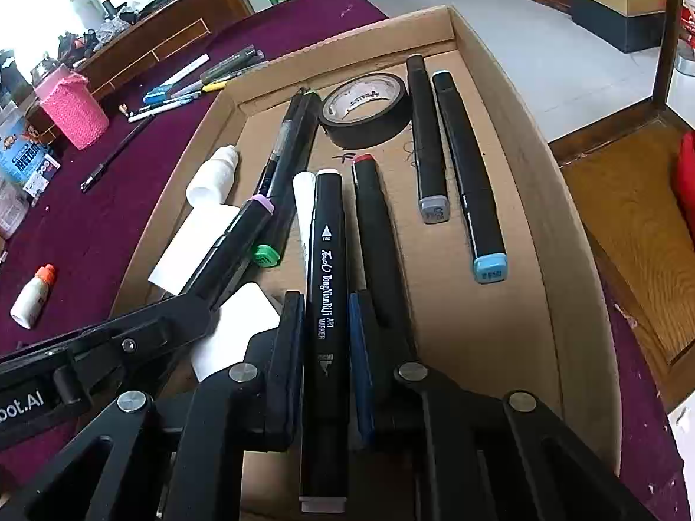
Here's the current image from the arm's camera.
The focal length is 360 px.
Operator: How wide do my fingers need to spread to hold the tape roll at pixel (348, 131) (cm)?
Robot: 5.5 cm
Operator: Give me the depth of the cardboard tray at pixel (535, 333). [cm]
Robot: 10.9 cm
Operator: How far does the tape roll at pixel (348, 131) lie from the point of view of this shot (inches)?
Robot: 8.2 in
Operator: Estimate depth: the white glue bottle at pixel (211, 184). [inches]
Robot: 9.0 in
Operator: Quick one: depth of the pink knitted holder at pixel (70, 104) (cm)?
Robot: 46.3 cm
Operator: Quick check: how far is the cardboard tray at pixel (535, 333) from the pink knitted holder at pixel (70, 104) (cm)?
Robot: 63.1 cm
